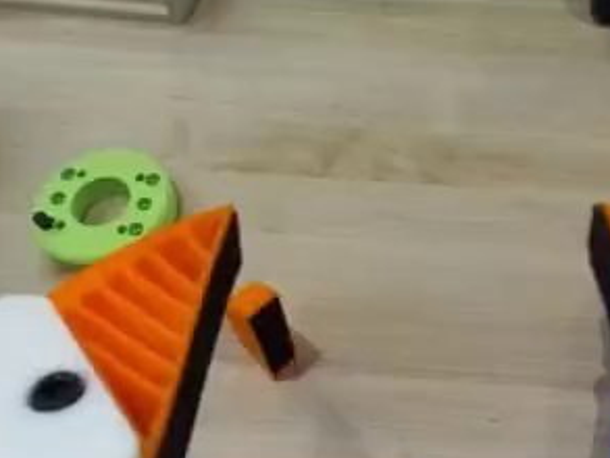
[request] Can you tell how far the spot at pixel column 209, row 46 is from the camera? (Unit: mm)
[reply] I'd estimate 604 millimetres.
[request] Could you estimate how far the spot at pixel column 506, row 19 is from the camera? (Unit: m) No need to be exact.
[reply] The depth is 0.58 metres.
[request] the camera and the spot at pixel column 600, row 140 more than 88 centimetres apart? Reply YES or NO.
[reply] NO
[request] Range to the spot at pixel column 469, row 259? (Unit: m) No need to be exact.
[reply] 0.48 metres.
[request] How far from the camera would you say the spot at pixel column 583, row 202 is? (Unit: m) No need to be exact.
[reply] I'd estimate 0.49 metres.
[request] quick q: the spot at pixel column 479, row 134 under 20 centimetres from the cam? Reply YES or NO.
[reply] NO
